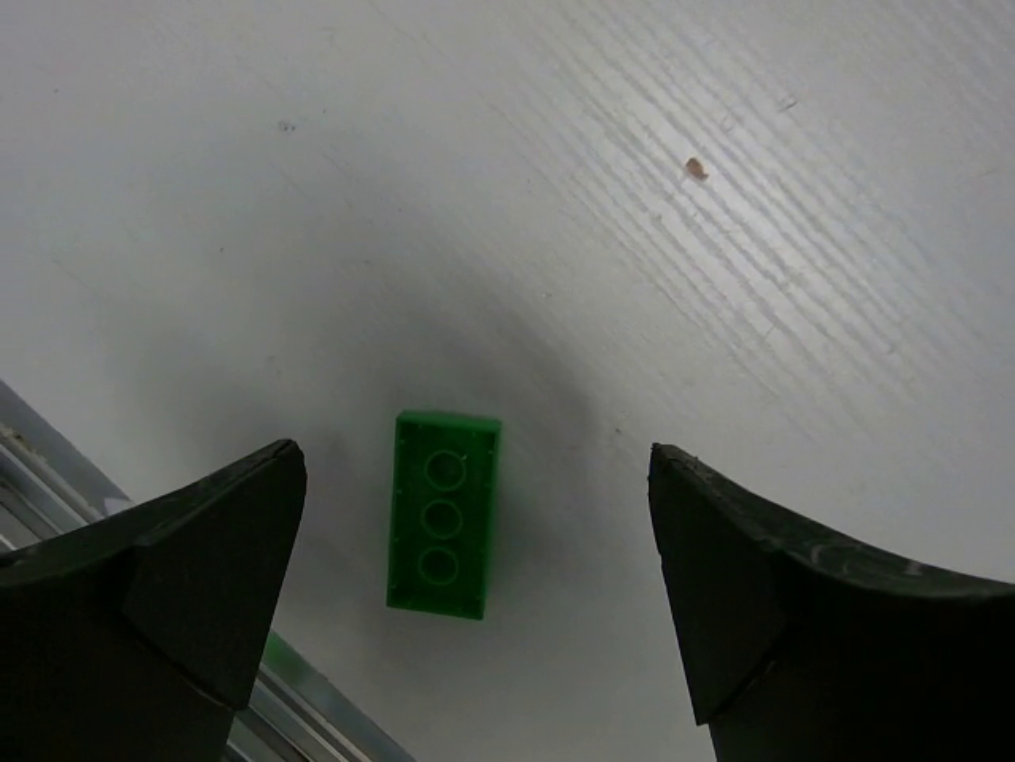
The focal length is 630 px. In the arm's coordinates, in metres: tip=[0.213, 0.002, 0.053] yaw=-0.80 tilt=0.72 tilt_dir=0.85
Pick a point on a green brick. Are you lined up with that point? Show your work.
Green brick: at (446, 453)
Where the gripper would land, going straight down: (487, 419)
Error right in the image ≈ -0.013 m
Error up in the image ≈ -0.010 m
Image right, in the arm's axes = (cos(yaw), sin(yaw)) = (cos(-0.80), sin(-0.80)) = (0.697, -0.717)
Image up, in the arm's axes = (-sin(yaw), cos(yaw)) = (0.717, 0.697)
Move = error right × image right + error up × image up = -0.013 × (0.697, -0.717) + (-0.010) × (0.717, 0.697) = (-0.016, 0.002) m
New position = tip + move = (0.213, 0.002) + (-0.016, 0.002) = (0.197, 0.004) m
Length of the move = √((-0.016)² + 0.002²) = 0.016 m
Lined up (within 0.02 m)? 0.016 < 0.02, so yes
